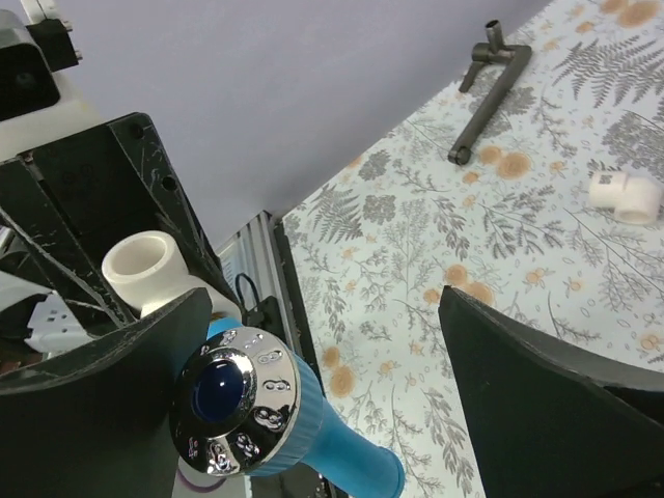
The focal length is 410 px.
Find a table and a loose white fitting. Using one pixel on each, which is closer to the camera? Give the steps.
Table: pixel (541, 239), depth ≈ 45.2 cm
Loose white fitting: pixel (627, 195), depth ≈ 38.5 cm
Compare the depths: 38.5 < 45.2
Answer: loose white fitting
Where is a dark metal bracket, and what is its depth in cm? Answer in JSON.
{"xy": [501, 91], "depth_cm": 56.1}
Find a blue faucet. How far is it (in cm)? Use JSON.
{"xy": [300, 424], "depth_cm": 11.2}
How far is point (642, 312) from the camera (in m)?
0.365
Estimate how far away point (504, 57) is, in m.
0.578
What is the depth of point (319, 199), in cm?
73.3
